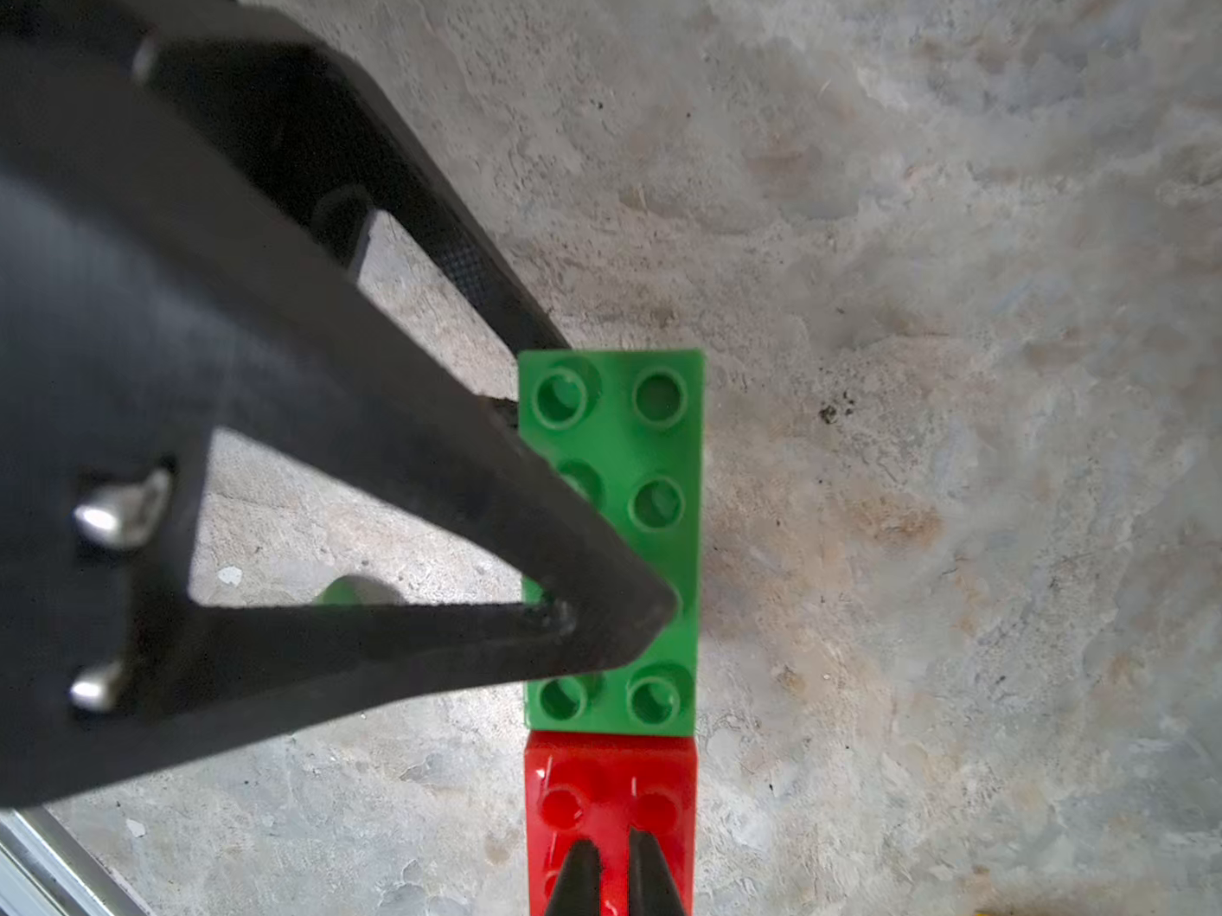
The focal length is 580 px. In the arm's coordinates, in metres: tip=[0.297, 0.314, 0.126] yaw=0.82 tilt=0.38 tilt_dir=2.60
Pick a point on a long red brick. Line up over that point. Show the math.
Long red brick: pixel (608, 780)
Where the gripper would land: (613, 824)
Error right in the picture ≈ -0.001 m
Error up in the picture ≈ 0.007 m
Picture right, in the arm's axes = (cos(yaw), sin(yaw)) = (cos(0.82), sin(0.82)) = (0.682, 0.731)
Picture up, in the arm's axes = (-sin(yaw), cos(yaw)) = (-0.731, 0.682)
Move = error right * picture right + error up * picture up = -0.001 * (0.682, 0.731) + 0.007 * (-0.731, 0.682) = (-0.006, 0.004) m
New position = tip + move = (0.297, 0.314) + (-0.006, 0.004) = (0.291, 0.318) m
Length of the move = sqrt((-0.006)^2 + 0.004^2) = 0.007 m
Lined up before moving (within 0.02 m)? 0.007 < 0.02, so yes
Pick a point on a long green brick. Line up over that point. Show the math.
Long green brick: pixel (662, 447)
Where the gripper would land: (613, 824)
Error right in the picture ≈ 0.008 m
Error up in the picture ≈ 0.063 m
Picture right, in the arm's axes = (cos(yaw), sin(yaw)) = (cos(0.82), sin(0.82)) = (0.682, 0.731)
Picture up, in the arm's axes = (-sin(yaw), cos(yaw)) = (-0.731, 0.682)
Move = error right * picture right + error up * picture up = 0.008 * (0.682, 0.731) + 0.063 * (-0.731, 0.682) = (-0.041, 0.049) m
New position = tip + move = (0.297, 0.314) + (-0.041, 0.049) = (0.256, 0.363) m
Length of the move = sqrt((-0.041)^2 + 0.049^2) = 0.064 m
Lined up before moving (within 0.02 m)? 0.064 >= 0.02, so no
